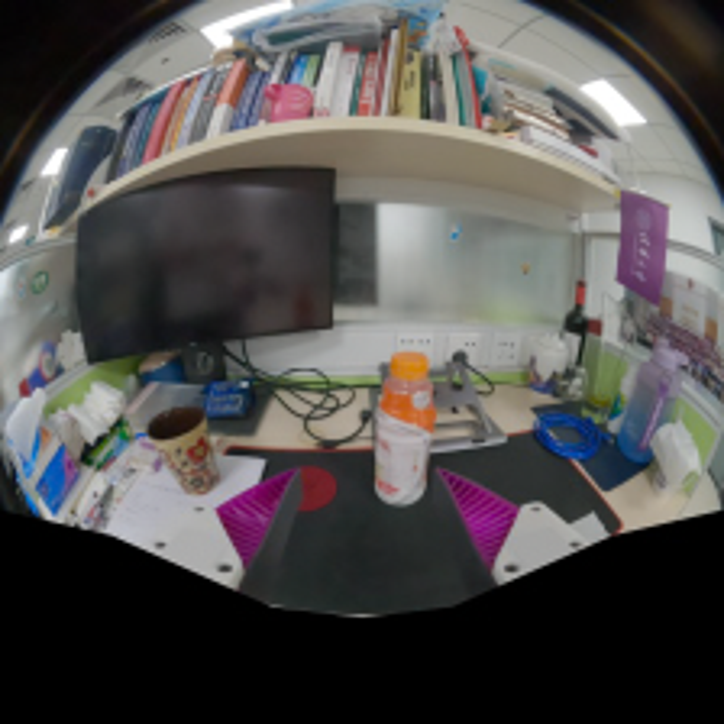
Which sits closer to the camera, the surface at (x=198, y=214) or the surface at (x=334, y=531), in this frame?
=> The surface at (x=334, y=531).
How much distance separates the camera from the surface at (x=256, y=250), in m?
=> About 0.446 metres.
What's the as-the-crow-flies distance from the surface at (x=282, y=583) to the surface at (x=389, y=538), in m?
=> About 0.134 metres.
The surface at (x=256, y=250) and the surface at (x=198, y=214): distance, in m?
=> About 0.134 metres.
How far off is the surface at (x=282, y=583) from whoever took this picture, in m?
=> About 0.213 metres.
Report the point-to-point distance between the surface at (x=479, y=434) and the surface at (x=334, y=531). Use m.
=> About 0.289 metres.
